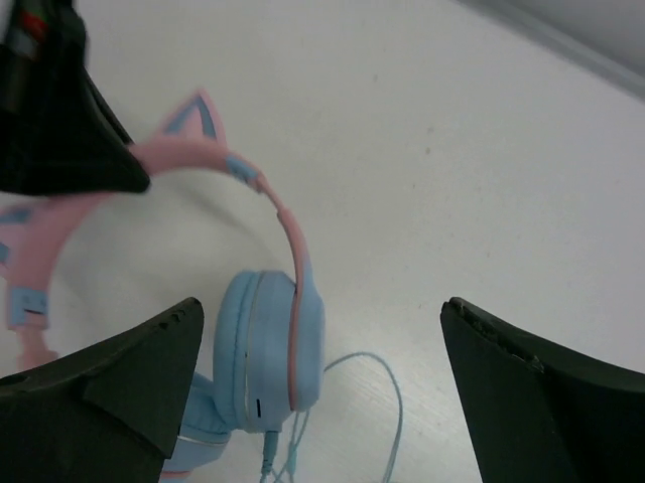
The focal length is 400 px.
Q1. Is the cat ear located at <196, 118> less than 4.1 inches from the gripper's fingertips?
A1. Nope.

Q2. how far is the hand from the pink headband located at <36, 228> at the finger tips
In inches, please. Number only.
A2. 7.7

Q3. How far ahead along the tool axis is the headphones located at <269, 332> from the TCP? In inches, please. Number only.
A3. 0.5

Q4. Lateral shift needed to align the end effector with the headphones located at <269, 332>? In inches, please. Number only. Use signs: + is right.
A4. -0.9

